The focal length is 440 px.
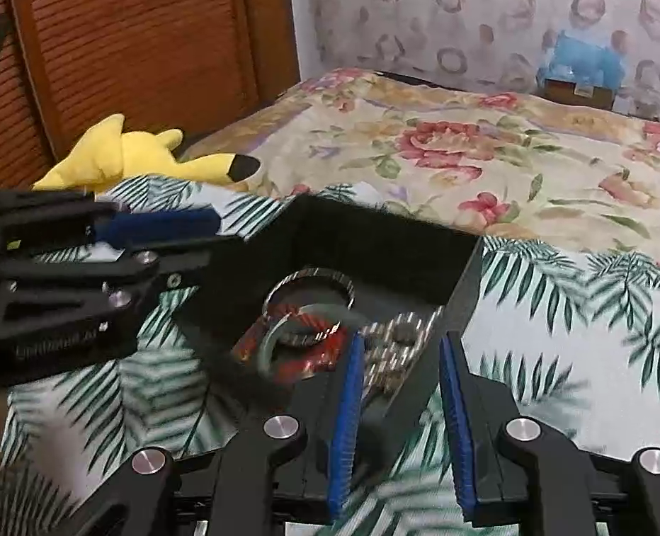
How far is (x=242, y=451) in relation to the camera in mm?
76

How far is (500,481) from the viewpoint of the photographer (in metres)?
0.07

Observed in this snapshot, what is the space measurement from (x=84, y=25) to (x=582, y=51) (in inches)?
72.31

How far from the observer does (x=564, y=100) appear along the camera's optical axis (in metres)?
1.46

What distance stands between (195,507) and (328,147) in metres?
1.09

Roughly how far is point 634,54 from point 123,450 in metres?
2.06

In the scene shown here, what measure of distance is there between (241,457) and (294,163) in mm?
999

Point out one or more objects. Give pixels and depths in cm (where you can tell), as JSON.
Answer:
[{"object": "yellow plush toy", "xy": [134, 153], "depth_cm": 72.8}, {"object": "silver bead chain", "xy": [396, 337]}, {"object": "red braided bracelet", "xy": [297, 326]}, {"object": "palm-leaf cloth", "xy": [651, 340], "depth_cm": 21.5}, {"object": "floral bedspread", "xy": [474, 142], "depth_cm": 103.8}, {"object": "black open jewelry box", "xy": [375, 227], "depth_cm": 26.8}]

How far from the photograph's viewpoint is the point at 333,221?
0.28 metres

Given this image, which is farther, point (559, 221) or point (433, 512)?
point (559, 221)

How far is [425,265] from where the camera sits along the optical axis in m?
0.26

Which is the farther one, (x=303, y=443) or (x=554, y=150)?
(x=554, y=150)

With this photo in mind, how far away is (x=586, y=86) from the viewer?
145.9cm

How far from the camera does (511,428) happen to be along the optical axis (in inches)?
2.97

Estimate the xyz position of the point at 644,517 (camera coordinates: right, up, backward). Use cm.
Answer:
(4.8, -4.3, -4.8)

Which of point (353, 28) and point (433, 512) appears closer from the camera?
point (433, 512)

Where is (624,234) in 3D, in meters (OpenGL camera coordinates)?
(0.556, 0.058, -0.692)

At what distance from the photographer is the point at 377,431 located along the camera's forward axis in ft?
0.55
